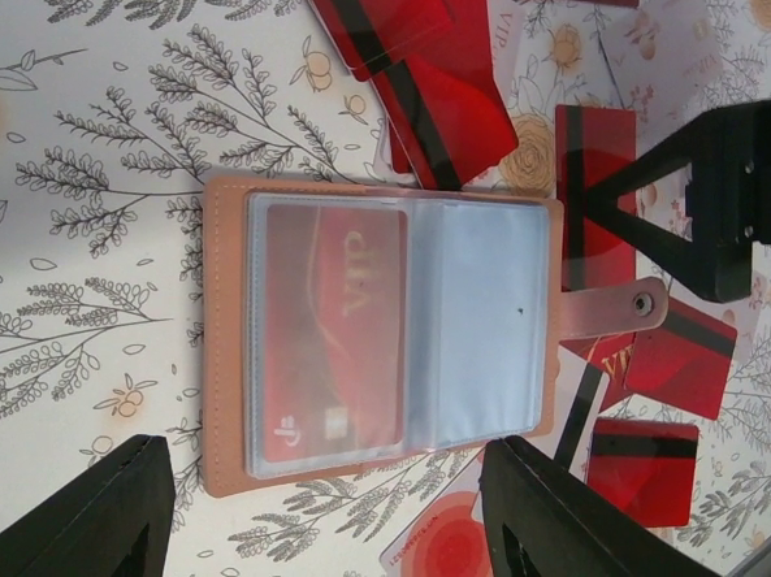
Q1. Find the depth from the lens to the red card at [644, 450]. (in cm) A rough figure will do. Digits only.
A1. 28

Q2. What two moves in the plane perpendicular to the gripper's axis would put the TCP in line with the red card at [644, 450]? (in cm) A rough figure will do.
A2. 16 to the right, 14 down

